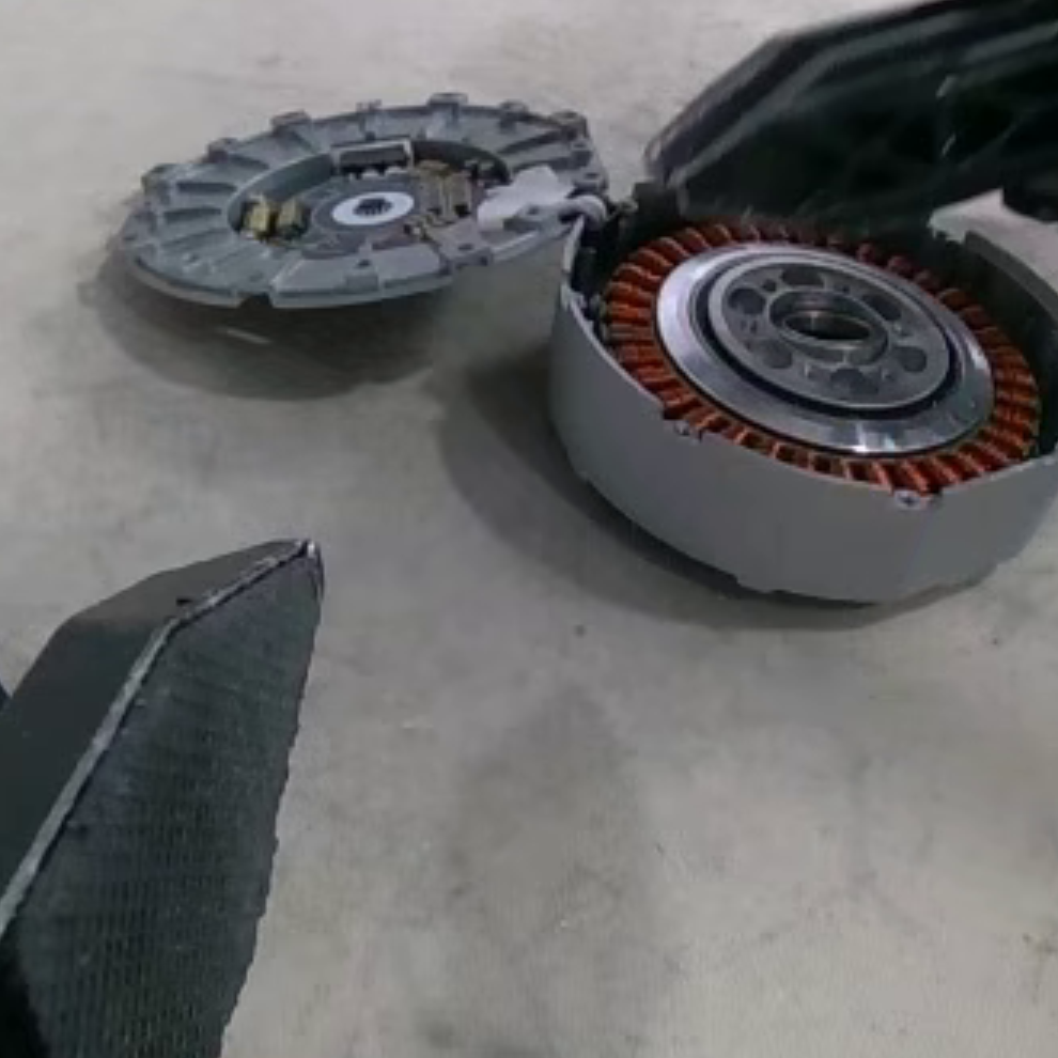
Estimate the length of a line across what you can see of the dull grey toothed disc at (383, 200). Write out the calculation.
Real size ~ 8.7 cm
Edge pixels: (118, 234), (602, 173)
Size in the image = sqrt((602 - 118)**2 + (234 - 173)**2) = 488 px
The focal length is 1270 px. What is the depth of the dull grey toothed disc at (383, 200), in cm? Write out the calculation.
Depth = focal length * real size / size in the image = 1270 * 8.7 / 488 = 22.6 cm
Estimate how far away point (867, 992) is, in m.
0.152
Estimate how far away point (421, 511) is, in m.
0.199
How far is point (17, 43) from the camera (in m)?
0.284
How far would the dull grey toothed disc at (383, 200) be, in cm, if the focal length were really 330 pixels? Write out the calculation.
Depth = focal length * real size / size in the image = 330 * 8.7 / 488 = 5.9 cm
